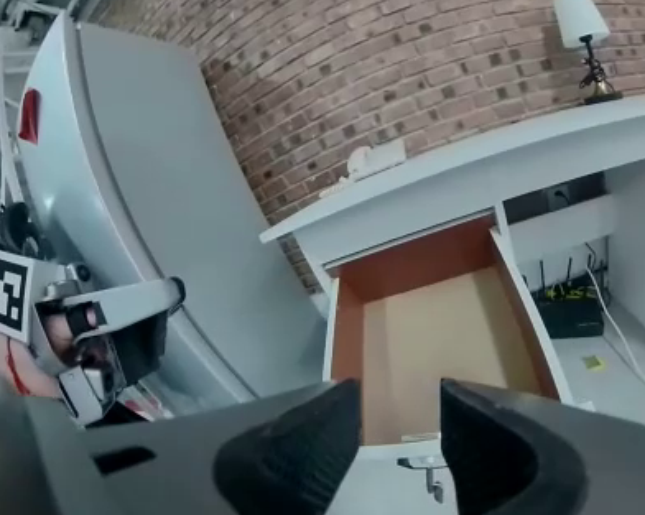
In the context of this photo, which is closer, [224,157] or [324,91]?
[324,91]

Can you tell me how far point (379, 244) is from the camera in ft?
1.28

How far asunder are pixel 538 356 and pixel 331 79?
0.96 meters

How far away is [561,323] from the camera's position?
22.67 inches

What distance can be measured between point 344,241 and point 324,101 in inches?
26.07

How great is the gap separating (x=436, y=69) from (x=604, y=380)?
111.5 centimetres

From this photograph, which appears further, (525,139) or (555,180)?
(555,180)

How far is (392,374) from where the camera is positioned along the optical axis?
1.249 feet

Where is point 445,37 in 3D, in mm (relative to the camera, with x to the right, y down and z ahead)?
(338, -728, 585)

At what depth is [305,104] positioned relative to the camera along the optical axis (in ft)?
2.75

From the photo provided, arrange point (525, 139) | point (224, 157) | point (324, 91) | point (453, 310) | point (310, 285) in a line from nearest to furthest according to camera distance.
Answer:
point (525, 139)
point (453, 310)
point (324, 91)
point (224, 157)
point (310, 285)

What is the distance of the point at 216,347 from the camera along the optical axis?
0.63 m

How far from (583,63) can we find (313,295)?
141.5 centimetres

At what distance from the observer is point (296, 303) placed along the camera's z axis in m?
1.00

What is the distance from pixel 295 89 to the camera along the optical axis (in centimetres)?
82.8

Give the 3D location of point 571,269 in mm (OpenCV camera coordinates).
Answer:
(916, 41, 629)

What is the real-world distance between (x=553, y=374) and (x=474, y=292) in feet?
0.72

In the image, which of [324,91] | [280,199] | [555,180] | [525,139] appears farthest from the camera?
[280,199]

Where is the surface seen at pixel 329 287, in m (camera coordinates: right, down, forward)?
(0.012, 0.053, 0.456)

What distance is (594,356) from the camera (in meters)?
0.44

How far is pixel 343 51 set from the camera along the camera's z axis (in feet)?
2.36

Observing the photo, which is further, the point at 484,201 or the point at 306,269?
the point at 306,269

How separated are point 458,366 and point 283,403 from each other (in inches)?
13.42
